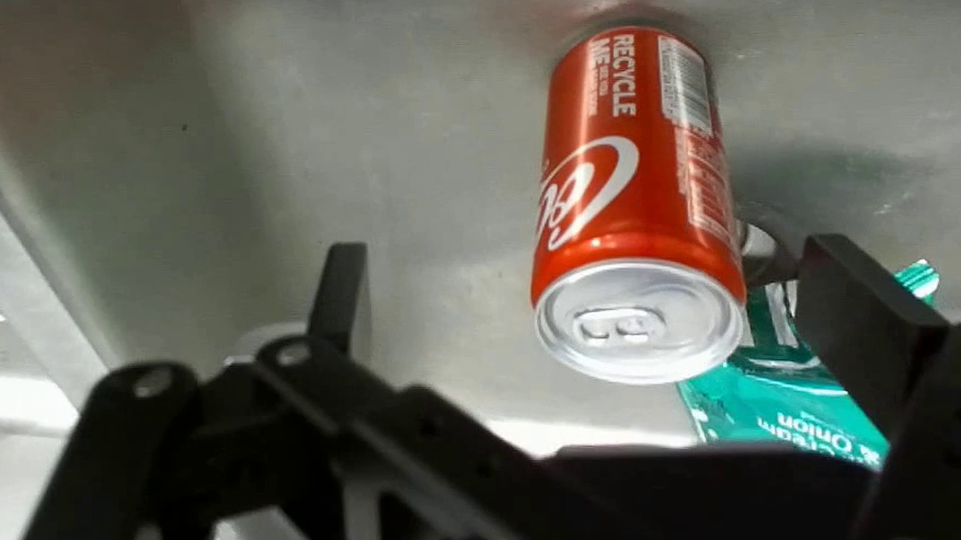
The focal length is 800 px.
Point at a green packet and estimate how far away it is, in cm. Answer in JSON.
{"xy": [768, 398], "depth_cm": 31.6}
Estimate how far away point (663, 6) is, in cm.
26.1
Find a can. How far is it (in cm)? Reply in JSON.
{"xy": [637, 255], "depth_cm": 19.9}
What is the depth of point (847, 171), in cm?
29.5
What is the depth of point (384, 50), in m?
0.286
